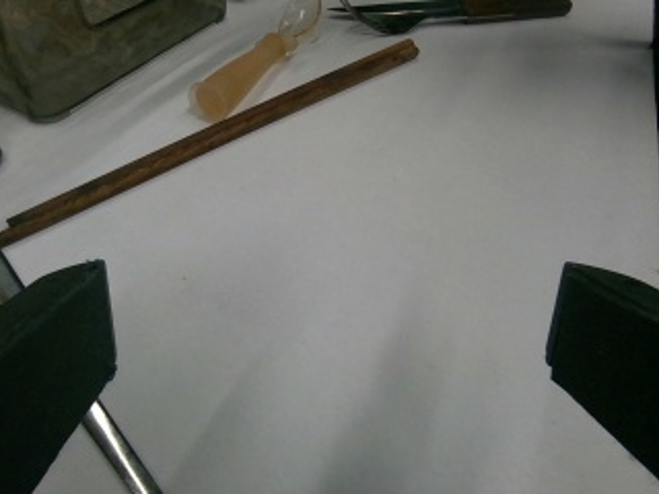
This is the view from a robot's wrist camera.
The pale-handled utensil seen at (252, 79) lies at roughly 23 cm from the camera.
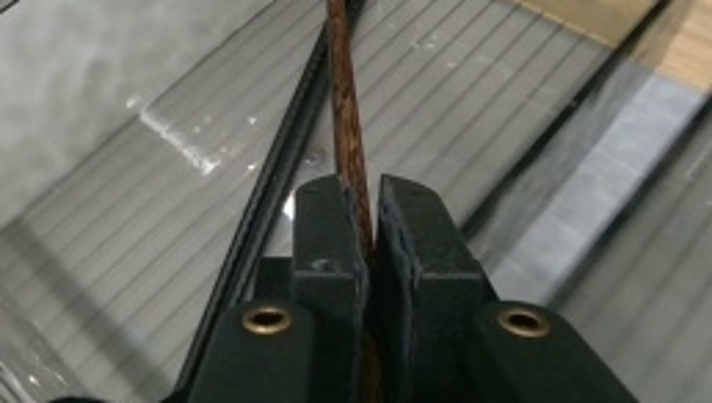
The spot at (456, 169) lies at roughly 22 cm from the camera.
